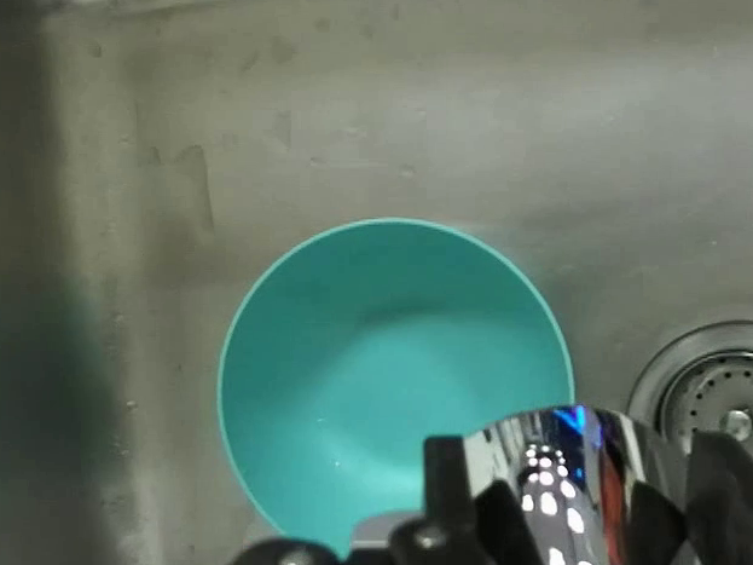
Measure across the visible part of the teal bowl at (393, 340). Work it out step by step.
Physical size ≈ 16.5 cm
Opposite edges: (232, 464), (514, 267)
Size in pixels = √((514 - 232)² + (464 - 267)²) = 344 px
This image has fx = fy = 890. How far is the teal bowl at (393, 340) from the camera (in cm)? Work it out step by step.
Depth = focal length × physical size / size in pixels = 890 × 16.5 / 344 = 42.7 cm
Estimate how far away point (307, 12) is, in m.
0.456
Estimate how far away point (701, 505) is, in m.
0.159
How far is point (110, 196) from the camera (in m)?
0.481
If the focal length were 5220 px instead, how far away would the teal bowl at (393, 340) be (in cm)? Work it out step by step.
Depth = focal length × physical size / size in pixels = 5220 × 16.5 / 344 = 250.4 cm
